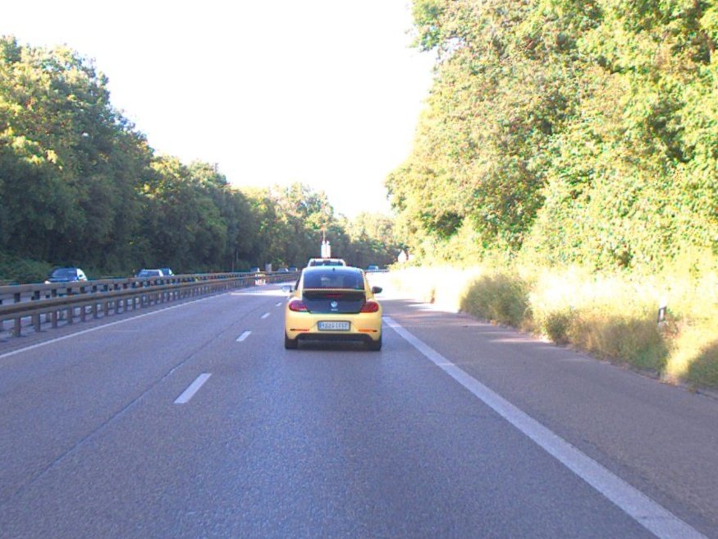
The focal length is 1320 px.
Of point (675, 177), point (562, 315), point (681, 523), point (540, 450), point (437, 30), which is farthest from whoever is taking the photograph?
point (437, 30)

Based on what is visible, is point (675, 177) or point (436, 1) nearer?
point (675, 177)

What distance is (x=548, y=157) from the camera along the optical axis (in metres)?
51.8

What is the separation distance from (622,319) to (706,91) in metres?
6.16

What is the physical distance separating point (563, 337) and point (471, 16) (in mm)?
27721

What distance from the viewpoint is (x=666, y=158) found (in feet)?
104

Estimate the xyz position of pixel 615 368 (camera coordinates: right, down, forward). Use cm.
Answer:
(391, 144, 2031)

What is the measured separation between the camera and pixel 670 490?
9.32 meters

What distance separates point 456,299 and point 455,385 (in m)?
31.9

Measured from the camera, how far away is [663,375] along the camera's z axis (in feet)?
65.1

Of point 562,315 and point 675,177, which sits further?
point 675,177

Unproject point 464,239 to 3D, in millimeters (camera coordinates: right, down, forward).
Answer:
(6354, -1689, 79359)

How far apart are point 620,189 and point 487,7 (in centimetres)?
1810

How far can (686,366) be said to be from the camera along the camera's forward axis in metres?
18.8

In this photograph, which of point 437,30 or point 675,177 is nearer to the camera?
point 675,177

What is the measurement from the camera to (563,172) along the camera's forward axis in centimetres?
4290

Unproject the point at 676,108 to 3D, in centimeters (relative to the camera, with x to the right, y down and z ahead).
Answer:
(746, -361, 3117)

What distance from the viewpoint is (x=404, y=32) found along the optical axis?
2544 inches

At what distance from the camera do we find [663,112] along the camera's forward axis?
31.1 m

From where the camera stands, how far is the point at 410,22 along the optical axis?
5985cm

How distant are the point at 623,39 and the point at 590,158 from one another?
1113 centimetres

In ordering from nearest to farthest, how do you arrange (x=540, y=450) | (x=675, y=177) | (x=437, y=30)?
1. (x=540, y=450)
2. (x=675, y=177)
3. (x=437, y=30)

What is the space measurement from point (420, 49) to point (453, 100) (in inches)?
430
